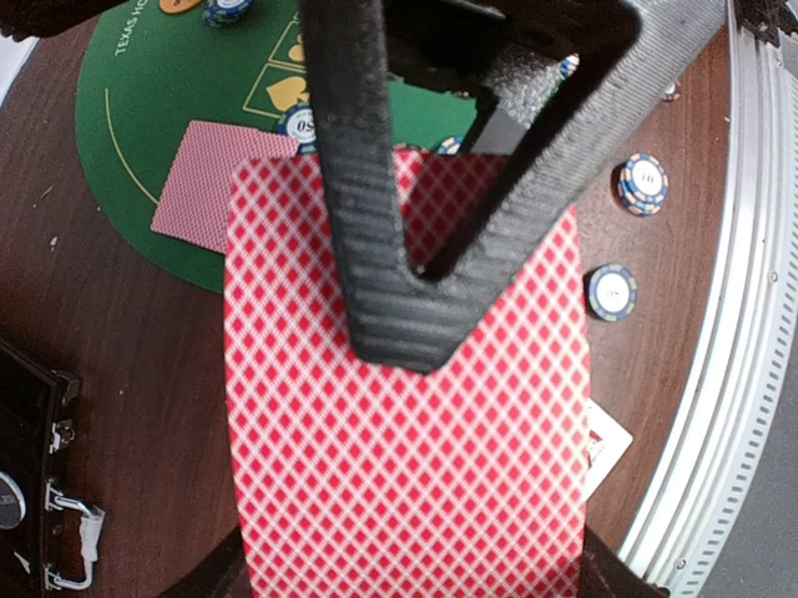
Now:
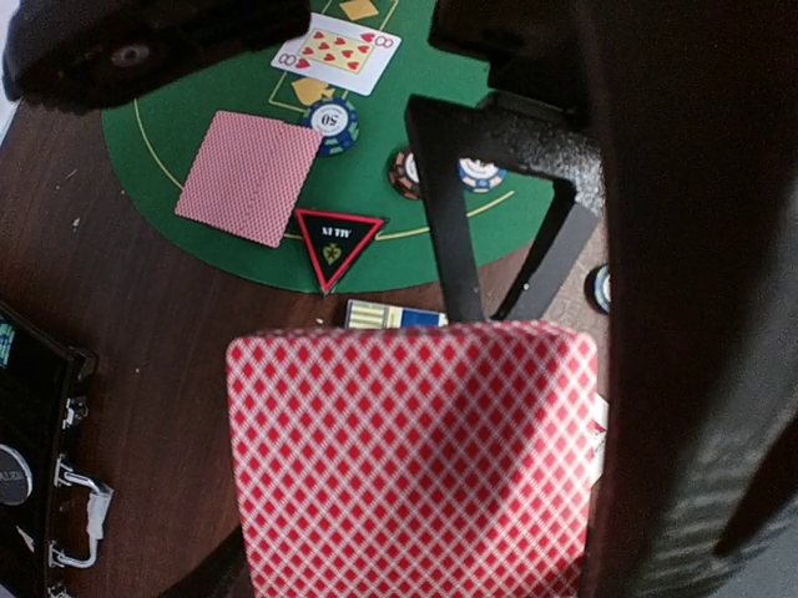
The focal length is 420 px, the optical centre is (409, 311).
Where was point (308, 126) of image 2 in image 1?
[284, 133]
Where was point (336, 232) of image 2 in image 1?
hidden
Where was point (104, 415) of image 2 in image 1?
[91, 438]
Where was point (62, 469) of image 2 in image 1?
[53, 493]
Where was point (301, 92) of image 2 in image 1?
[276, 97]
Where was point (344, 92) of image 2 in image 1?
hidden
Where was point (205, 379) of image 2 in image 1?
[189, 399]
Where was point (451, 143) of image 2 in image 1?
moved
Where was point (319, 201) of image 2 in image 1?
hidden
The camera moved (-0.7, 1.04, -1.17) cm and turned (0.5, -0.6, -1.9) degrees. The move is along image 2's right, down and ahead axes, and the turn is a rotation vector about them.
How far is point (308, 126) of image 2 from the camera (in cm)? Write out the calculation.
Match in image 1: (284, 133)
Lens distortion: too large to triangulate
Estimated depth ≈ 27.4 cm
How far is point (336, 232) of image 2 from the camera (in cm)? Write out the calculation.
Match in image 1: hidden, so can't triangulate
Estimated depth ≈ 27.1 cm
